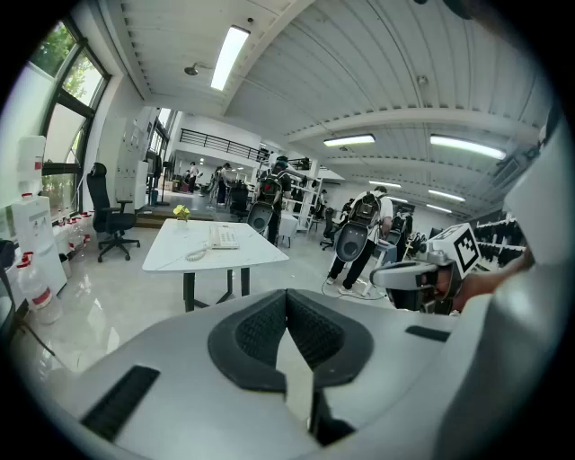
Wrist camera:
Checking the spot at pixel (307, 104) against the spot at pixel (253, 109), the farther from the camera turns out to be the spot at pixel (253, 109).
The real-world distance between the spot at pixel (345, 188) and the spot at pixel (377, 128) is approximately 3.48 metres.
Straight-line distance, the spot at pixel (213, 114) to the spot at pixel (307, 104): 2.15 metres.
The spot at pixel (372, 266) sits 2.86 metres from the camera.
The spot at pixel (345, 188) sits 5.41 metres from the camera.
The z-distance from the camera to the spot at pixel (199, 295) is 1.11 metres.
